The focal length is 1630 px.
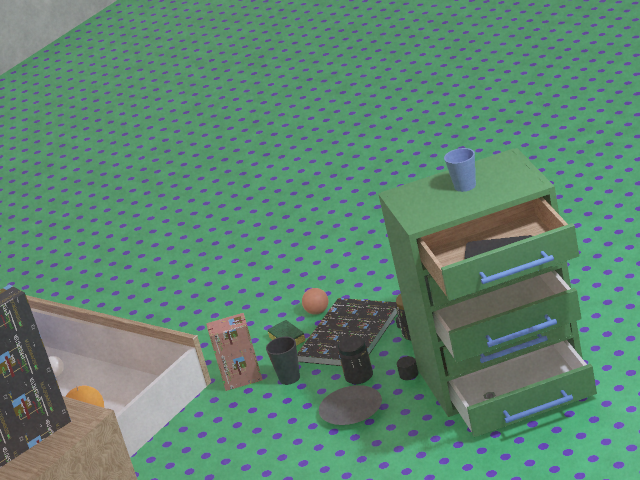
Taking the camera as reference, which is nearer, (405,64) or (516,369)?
(516,369)

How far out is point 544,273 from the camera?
3515 millimetres

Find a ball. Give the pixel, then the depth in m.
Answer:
[315, 301], 4.053 m

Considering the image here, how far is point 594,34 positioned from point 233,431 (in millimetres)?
2091

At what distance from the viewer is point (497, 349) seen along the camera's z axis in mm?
3554

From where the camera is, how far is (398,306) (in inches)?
152.15

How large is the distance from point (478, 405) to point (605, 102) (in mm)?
1562

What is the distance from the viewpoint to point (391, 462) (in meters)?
3.517

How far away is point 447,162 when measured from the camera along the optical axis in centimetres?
345.9

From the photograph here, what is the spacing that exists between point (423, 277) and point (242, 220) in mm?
1257

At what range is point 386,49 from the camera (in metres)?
5.416

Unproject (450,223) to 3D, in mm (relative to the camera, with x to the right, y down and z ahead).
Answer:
(272, -34, 3395)

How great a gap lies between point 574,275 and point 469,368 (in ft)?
1.855

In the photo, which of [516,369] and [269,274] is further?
[269,274]

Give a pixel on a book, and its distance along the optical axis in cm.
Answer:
(346, 325), 398.5 cm

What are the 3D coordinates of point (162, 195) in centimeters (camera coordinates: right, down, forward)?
(-46.8, -13.2, 484.6)

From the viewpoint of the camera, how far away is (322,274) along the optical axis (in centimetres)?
425.7

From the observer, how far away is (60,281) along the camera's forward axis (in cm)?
452.7

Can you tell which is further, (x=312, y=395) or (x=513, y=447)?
(x=312, y=395)
